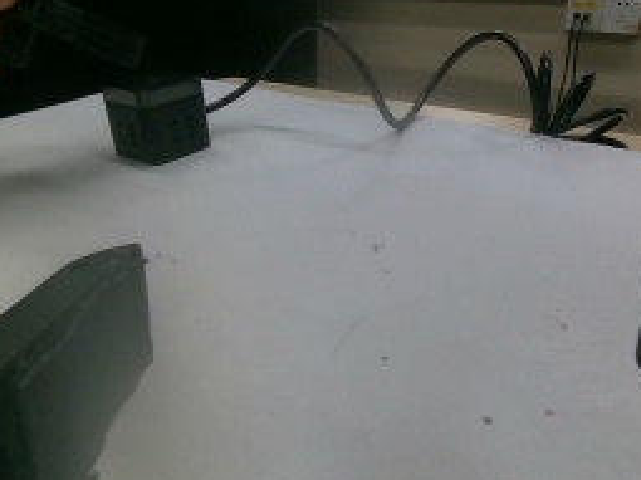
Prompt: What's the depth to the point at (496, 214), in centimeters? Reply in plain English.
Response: The point at (496, 214) lies at roughly 31.5 centimeters from the camera.

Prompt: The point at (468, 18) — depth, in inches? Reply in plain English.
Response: Looking through the camera, the point at (468, 18) is about 59.2 inches away.

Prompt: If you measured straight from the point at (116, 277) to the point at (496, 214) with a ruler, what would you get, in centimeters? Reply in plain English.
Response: Straight-line distance, the point at (116, 277) to the point at (496, 214): 26.8 centimeters.

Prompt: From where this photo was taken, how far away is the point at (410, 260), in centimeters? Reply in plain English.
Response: The point at (410, 260) is at a depth of 27.8 centimeters.

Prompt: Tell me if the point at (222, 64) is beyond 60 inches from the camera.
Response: no

